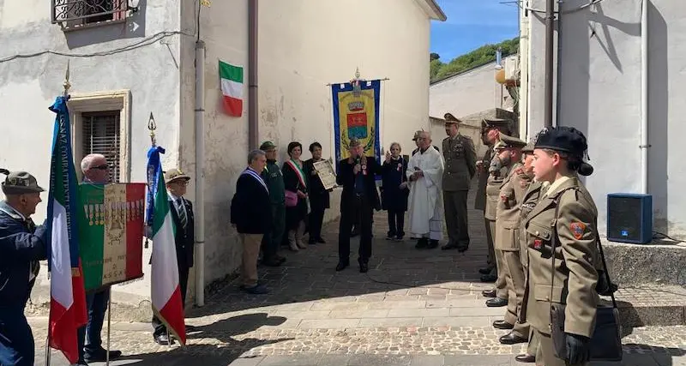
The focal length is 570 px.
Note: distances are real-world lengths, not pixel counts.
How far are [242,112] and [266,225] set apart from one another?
177 cm

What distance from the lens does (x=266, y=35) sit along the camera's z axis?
886 cm

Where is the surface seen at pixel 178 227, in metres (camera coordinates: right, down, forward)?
(-1.67, 0.45, 5.82)

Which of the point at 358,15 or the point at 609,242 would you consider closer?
the point at 609,242

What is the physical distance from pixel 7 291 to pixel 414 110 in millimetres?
14864

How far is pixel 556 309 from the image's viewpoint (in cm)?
311

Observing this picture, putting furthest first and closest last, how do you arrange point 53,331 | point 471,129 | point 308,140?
point 471,129 > point 308,140 > point 53,331

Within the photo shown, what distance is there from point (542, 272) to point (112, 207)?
372 cm

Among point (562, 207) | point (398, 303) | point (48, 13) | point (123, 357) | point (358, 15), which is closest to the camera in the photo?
point (562, 207)

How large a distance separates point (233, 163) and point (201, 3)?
2.12 meters

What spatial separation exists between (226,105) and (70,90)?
2.01 metres

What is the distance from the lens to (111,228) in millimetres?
5125

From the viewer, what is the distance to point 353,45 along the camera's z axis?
1295 centimetres

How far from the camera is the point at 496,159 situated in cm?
600

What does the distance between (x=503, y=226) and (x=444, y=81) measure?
23922 millimetres

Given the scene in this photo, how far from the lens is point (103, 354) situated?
5.41 meters

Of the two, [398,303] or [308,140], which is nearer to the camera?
[398,303]

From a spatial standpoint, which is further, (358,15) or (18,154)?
(358,15)

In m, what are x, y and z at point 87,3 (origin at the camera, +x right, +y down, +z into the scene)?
(-3.26, -2.28, 7.27)

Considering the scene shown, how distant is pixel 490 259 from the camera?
7.21 m

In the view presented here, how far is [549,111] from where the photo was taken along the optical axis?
6461 mm

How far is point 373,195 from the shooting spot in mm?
7922

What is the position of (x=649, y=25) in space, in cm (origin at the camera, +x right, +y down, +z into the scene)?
(335, -173, 626)
